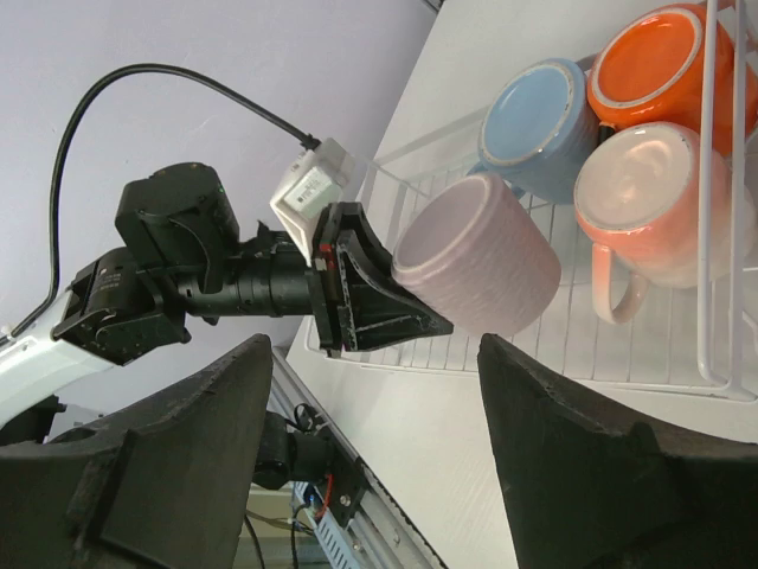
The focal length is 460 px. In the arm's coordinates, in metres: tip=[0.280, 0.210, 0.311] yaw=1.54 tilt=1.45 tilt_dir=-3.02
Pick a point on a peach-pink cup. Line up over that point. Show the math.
Peach-pink cup: pixel (646, 195)
Spot straight below the gripper: (716, 436)
Gap right in the picture ~ 0.042 m, ignoring height (the point only appears left of the landing spot because of the viewpoint)
Gap up in the picture ~ 0.118 m
Picture right, in the arm's axes = (cos(yaw), sin(yaw)) = (cos(1.54), sin(1.54)) = (0.031, 1.000)
Picture up, in the arm's axes = (-sin(yaw), cos(yaw)) = (-1.000, 0.031)
Move = gap right * picture right + gap up * picture up = 0.042 * (0.031, 1.000) + 0.118 * (-1.000, 0.031) = (-0.117, 0.046) m
Goal = tip + move = (0.280, 0.210) + (-0.117, 0.046) = (0.163, 0.256) m
Distance to move = sqrt((-0.117)**2 + 0.046**2) = 0.126 m
Lined up before the move (within 0.02 m)? 0.126 >= 0.02, so no
